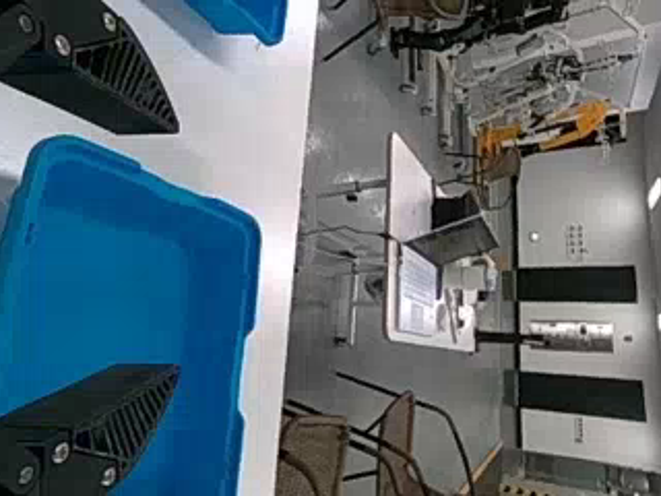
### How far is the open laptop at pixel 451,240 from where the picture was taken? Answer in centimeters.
132.7 cm.

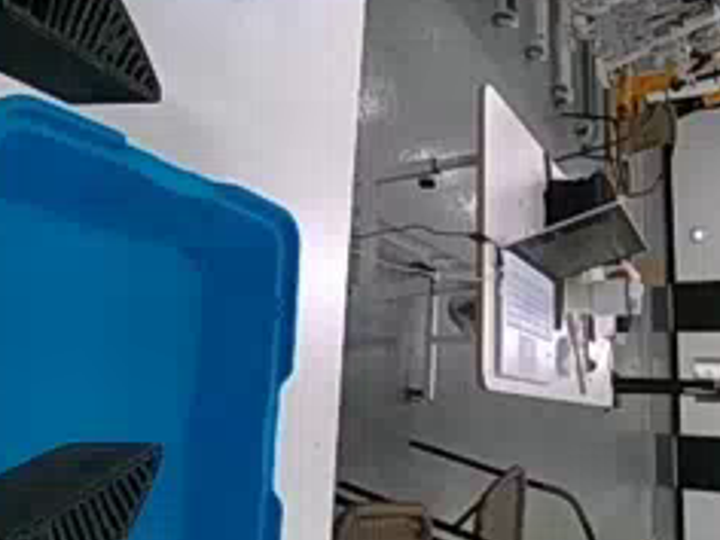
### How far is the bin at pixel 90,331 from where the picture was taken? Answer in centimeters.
42.6 cm.

